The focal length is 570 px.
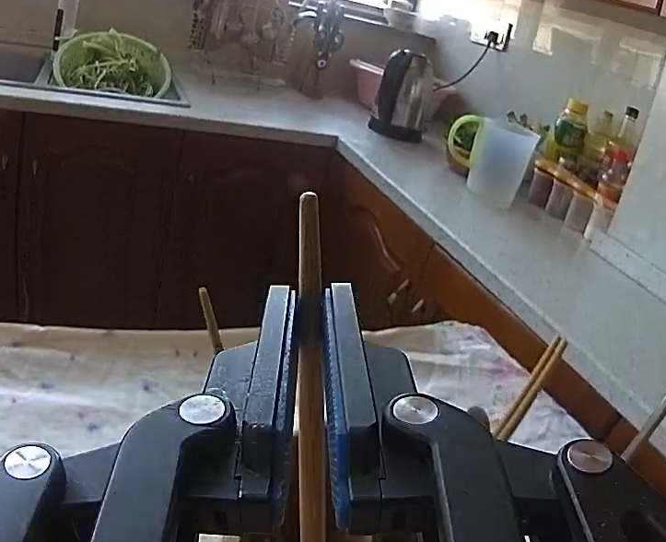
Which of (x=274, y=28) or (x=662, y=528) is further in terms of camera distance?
(x=274, y=28)

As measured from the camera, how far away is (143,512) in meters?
0.060

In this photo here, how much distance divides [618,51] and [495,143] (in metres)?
0.468

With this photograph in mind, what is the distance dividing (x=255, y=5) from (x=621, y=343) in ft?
4.152

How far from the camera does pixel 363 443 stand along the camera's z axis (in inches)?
3.02

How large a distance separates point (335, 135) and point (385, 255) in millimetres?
354

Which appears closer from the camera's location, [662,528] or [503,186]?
[662,528]

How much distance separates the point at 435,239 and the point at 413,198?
11.2 cm

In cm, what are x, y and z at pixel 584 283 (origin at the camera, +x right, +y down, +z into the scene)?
(41.4, 3.5, 88.0)

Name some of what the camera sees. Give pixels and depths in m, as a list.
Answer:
- counter (525, 253): 0.939 m

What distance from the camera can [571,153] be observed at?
1.273 m

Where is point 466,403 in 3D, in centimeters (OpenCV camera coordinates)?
(15.2, 15.5, 63.1)

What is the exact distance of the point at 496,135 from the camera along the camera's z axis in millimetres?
1082

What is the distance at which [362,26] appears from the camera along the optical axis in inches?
67.50

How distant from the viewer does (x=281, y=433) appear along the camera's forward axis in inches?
3.11

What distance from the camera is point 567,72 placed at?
1.343 m

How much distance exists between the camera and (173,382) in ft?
1.742

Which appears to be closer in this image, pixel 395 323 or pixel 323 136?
pixel 395 323
